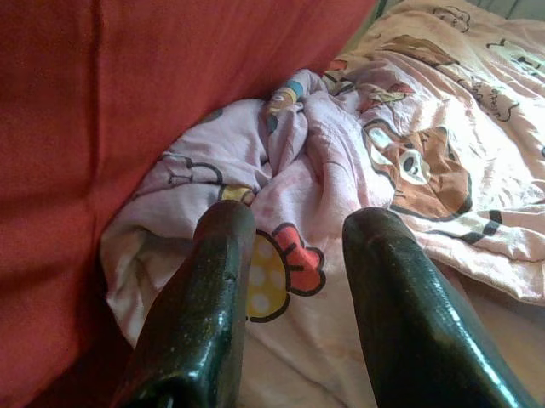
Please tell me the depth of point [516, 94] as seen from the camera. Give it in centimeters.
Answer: around 73.0cm
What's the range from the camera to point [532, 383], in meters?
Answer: around 0.254m
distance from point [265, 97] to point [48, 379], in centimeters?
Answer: around 37.1cm
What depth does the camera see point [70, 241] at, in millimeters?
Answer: around 211mm
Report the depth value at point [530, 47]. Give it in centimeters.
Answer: around 96.8cm
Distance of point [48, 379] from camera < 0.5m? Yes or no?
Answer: yes
